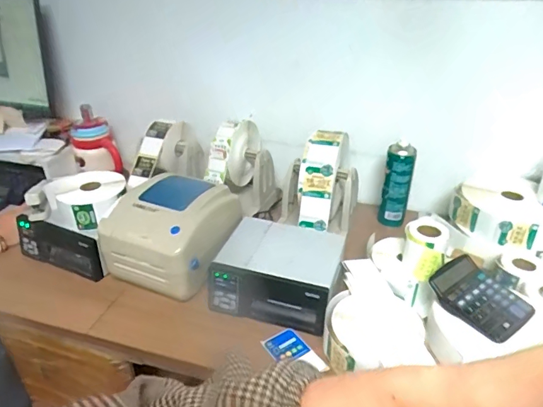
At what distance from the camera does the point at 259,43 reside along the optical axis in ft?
3.658

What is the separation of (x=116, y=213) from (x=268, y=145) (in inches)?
22.20

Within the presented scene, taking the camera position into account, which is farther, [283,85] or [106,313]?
[283,85]

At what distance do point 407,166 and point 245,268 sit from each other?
0.473m

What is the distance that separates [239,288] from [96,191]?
0.373 meters

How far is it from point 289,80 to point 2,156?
2.797 ft

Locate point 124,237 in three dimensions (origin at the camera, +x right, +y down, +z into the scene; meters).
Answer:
(-0.272, 0.064, 0.801)

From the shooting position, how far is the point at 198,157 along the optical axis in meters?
1.136

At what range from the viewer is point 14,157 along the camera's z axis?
3.960 ft

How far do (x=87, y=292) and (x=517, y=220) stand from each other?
875 millimetres

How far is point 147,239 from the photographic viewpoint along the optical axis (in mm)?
791

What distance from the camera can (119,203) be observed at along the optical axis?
0.839 metres

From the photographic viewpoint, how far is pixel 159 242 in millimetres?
779

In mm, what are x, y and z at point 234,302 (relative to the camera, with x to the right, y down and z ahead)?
(-68, 182, 792)

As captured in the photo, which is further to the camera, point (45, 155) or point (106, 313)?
point (45, 155)

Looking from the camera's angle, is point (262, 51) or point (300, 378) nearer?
point (300, 378)

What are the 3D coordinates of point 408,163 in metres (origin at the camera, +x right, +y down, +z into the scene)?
(0.318, -0.093, 1.003)

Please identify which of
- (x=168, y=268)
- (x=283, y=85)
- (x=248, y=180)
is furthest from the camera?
(x=283, y=85)

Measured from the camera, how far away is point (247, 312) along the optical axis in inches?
31.14

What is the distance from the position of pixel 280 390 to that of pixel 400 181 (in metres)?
0.855

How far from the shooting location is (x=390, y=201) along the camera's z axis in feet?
3.424

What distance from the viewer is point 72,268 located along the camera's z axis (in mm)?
913

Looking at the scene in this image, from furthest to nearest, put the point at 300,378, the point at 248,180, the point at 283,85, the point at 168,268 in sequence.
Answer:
the point at 283,85 > the point at 248,180 > the point at 168,268 > the point at 300,378
